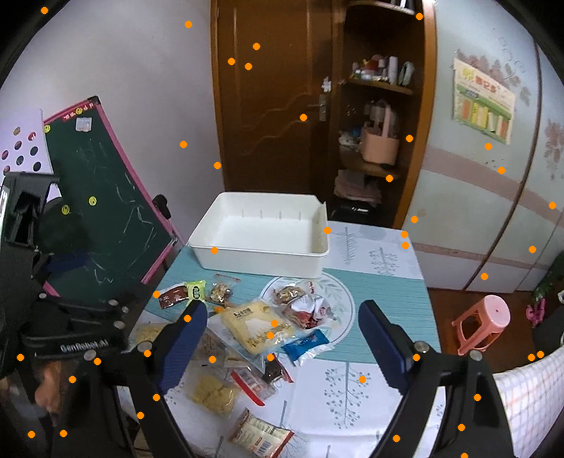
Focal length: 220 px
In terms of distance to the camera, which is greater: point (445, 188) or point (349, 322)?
Point (445, 188).
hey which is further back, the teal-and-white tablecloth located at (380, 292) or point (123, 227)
Point (123, 227).
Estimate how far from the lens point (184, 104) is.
Around 102 cm.
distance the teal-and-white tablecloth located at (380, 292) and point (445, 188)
Around 74 cm.
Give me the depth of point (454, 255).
Around 100 cm.
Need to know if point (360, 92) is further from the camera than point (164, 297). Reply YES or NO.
YES.
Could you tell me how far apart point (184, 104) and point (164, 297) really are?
Around 118 cm.
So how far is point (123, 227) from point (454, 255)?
Around 164 cm.
